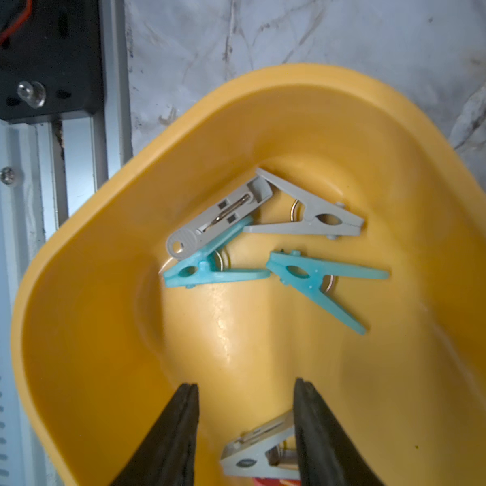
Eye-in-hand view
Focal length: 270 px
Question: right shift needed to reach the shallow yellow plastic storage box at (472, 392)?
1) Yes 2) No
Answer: 1)

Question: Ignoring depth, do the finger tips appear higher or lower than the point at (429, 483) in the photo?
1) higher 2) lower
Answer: 1)

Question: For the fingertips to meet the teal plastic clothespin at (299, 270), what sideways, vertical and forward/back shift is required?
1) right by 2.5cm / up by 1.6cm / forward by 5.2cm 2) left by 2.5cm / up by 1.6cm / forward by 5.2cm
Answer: 1)

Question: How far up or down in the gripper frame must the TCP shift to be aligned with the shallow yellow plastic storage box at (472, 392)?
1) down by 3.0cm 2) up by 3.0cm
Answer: 1)

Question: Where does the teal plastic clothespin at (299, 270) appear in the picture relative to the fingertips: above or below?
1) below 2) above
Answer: 2)

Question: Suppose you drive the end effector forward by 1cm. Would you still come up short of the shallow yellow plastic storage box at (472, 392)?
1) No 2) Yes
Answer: 2)

